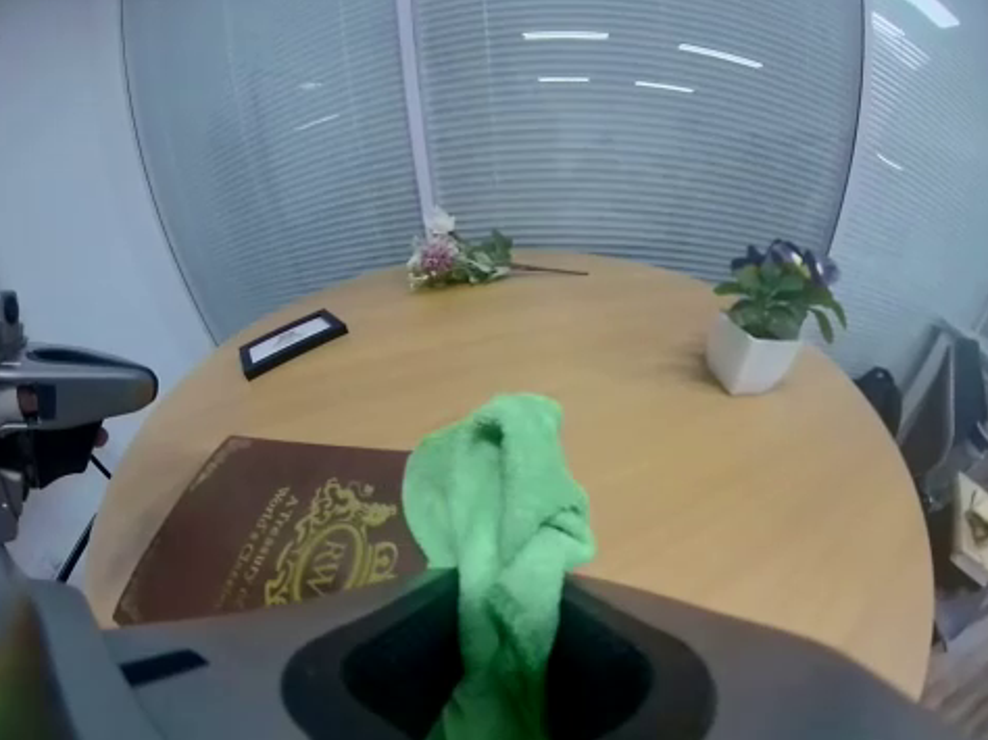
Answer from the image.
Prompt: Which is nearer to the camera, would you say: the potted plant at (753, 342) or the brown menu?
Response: The brown menu.

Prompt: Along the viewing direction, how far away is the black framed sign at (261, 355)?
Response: 36.3 cm.

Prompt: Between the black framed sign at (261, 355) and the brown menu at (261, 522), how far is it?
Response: 33.3 cm.

